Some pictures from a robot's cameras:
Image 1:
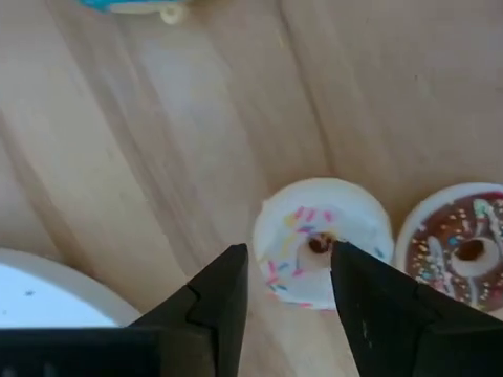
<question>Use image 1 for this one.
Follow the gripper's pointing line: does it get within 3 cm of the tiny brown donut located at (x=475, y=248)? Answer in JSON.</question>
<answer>{"result": false}</answer>
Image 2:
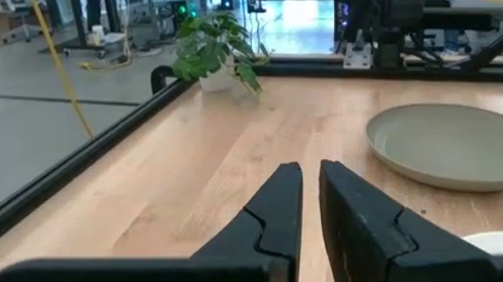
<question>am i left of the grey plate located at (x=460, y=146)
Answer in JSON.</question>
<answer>{"result": true}</answer>
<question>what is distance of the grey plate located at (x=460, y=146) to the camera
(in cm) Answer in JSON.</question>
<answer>{"result_cm": 45.6}</answer>
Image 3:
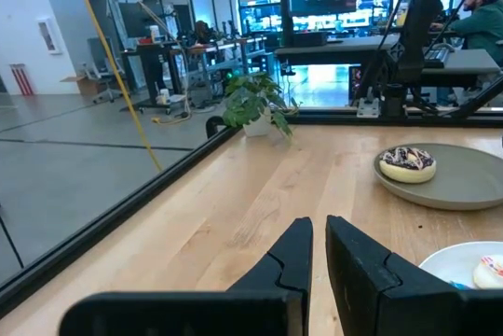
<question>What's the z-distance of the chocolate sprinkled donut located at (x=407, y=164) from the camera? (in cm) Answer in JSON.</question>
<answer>{"result_cm": 43.2}</answer>
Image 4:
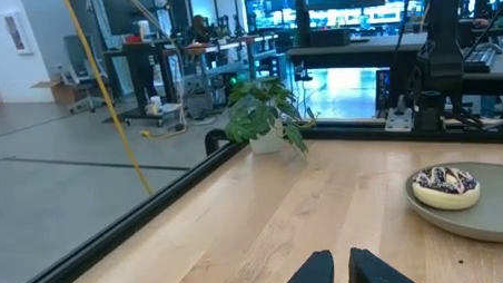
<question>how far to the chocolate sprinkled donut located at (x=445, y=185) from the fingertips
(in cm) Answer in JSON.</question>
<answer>{"result_cm": 36.6}</answer>
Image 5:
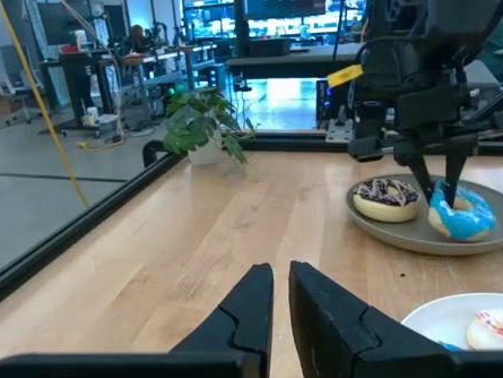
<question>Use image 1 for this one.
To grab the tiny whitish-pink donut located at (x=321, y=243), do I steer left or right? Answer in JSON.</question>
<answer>{"result": "right"}</answer>
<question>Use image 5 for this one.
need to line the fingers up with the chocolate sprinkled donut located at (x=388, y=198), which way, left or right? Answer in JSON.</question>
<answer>{"result": "right"}</answer>
